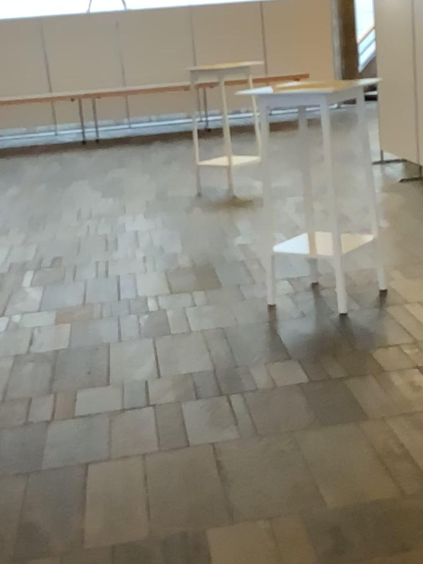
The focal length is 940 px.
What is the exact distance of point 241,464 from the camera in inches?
132

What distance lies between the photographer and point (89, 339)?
15.9 ft

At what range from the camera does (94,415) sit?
3927 millimetres

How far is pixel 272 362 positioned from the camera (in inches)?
170

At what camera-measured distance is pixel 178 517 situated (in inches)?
120

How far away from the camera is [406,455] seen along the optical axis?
3274 millimetres

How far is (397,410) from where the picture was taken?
3643mm

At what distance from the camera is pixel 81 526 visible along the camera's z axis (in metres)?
3.06
